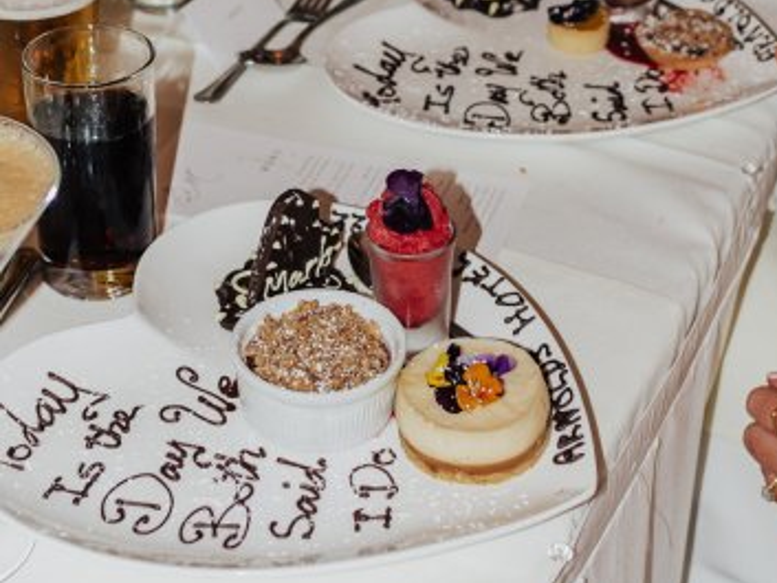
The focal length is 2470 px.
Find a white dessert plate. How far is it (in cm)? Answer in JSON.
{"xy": [524, 64], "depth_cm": 138.7}
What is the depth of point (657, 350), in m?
1.18
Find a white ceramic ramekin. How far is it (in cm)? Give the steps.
Location: (320, 408)
Edges: (243, 408), (403, 355)
Size in pixels = √((403 - 243)² + (408 - 355)²) = 169 px
Actual size ≈ 7.5 cm
Distance = focal length · actual size / size in pixels = 2470 · 7.5 / 169 = 109.6 cm
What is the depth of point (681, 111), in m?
1.34
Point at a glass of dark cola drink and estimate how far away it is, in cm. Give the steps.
Location: (95, 152)
Edges: (91, 27), (100, 295)
Size in pixels = √((100 - 91)² + (295 - 27)²) = 268 px
Actual size ≈ 12.9 cm
Distance = focal length · actual size / size in pixels = 2470 · 12.9 / 268 = 118.9 cm
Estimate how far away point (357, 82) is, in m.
1.36
